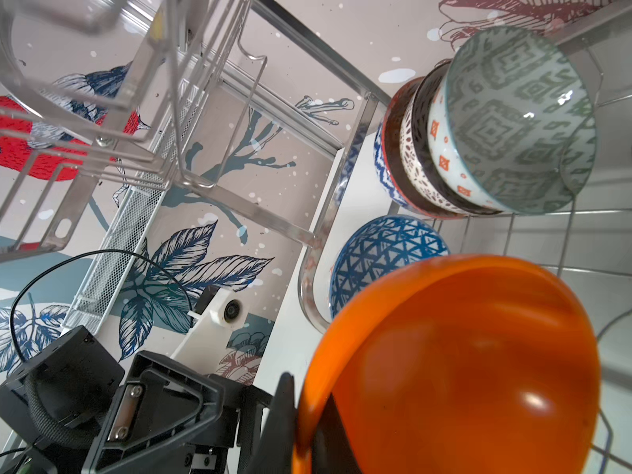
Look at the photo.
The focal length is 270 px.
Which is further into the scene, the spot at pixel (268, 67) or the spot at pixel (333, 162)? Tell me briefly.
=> the spot at pixel (333, 162)
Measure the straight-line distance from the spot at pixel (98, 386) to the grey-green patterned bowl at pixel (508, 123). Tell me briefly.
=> Close to 40.1 cm.
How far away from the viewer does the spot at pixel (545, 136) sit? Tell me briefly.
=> Somewhere near 21.1 cm.
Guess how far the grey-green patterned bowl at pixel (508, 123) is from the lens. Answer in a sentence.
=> It's about 22.2 cm away.
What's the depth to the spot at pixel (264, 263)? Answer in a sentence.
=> The camera is 66.9 cm from the spot at pixel (264, 263).
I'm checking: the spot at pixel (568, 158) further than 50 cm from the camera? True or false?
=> false
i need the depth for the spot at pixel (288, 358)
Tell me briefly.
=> 50.5 cm or so.
